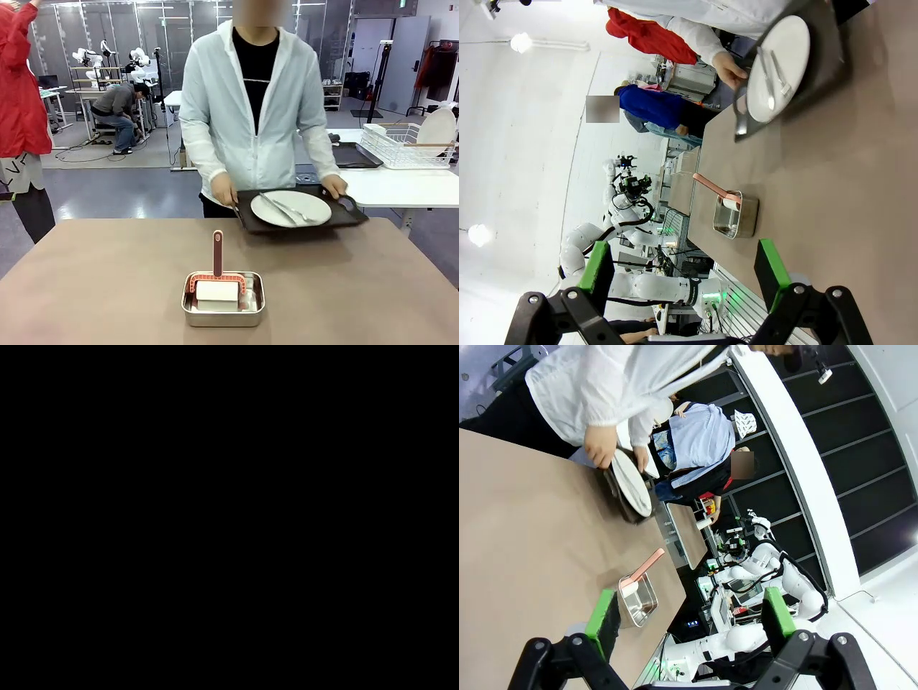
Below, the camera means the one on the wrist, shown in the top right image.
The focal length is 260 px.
Estimate how far the point at (x=512, y=272) lies from the point at (x=709, y=162) in the physical scene.
A: 9.9 m
B: 5.0 m
C: 3.6 m
D: 7.1 m
Answer:
B
Camera distance of the point at (x=548, y=67)?
A: 6.6 m
B: 4.3 m
Answer:
B
Depth of the point at (x=480, y=136) from the viewer?
A: 1.9 m
B: 3.9 m
Answer:
B
is the point at (x=512, y=272) closer than 3 m to the camera
A: Yes
B: No
Answer:
B
how far away is the point at (x=794, y=235) from the camera in this shot
A: 1.3 m
B: 0.8 m
C: 0.5 m
Answer:
C
The point at (x=709, y=162): more than 2 m from the lens or not?
A: No
B: Yes
Answer:
A
Give me the depth of the point at (x=585, y=33).
A: 4.1 m
B: 10.0 m
C: 6.4 m
Answer:
A
Checking: how far is the point at (x=534, y=73) from my camera right now?
A: 44.5 m
B: 9.2 m
C: 4.2 m
D: 20.2 m
Answer:
C
